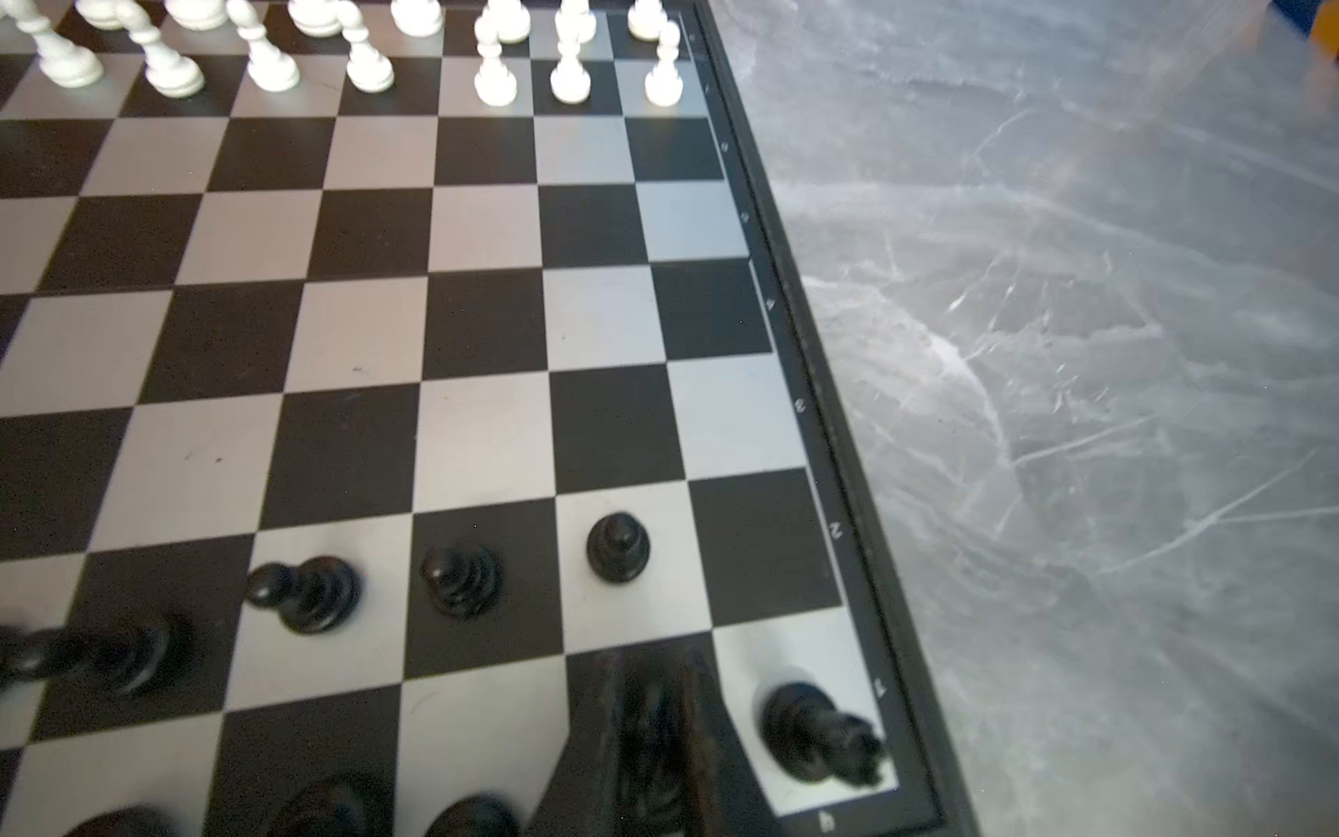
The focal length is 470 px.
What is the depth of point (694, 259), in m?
0.163
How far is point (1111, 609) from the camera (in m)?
0.148
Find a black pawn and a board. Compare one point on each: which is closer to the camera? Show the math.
Black pawn: at (309, 591), depth ≈ 9.9 cm
Board: at (379, 326), depth ≈ 14.0 cm
Depths: 9.9 < 14.0
Answer: black pawn
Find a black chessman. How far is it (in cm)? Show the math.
Position in the image: (825, 742)
Opposite edges: (765, 705), (878, 782)
Span in pixels = √((878 − 765)² + (782 − 705)²) = 137 px
Physical span ≈ 2.8 cm
Depth = focal length × physical span ÷ span in pixels = 470 × 2.8 ÷ 137 = 9.6 cm
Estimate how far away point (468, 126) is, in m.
0.179
